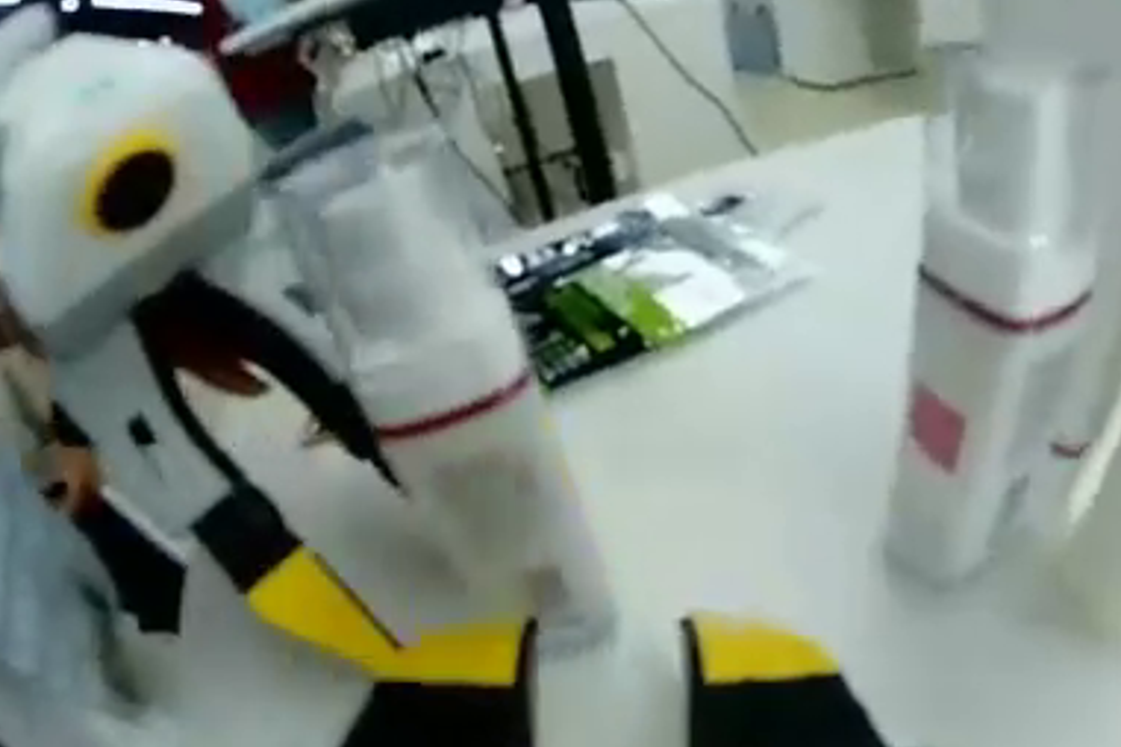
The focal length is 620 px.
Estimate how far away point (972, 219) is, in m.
0.086
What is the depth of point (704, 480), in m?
0.185
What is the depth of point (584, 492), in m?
0.189
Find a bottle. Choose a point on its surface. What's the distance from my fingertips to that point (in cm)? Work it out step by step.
Where the fingertips would meet: at (662, 599), depth ≈ 12.8 cm
Bottle: at (428, 339), depth ≈ 9.4 cm
Ahead = object depth - fingertip depth = 9.4 - 12.8 = -3.4 cm
Right of the fingertips ≈ -4.0 cm
Down from the fingertips ≈ -5.7 cm
Total distance = sqrt(ahead^2 + right^2 + down^2) = sqrt((-3.4)^2 + (-4.0)^2 + (-5.7)^2) = 7.7 cm
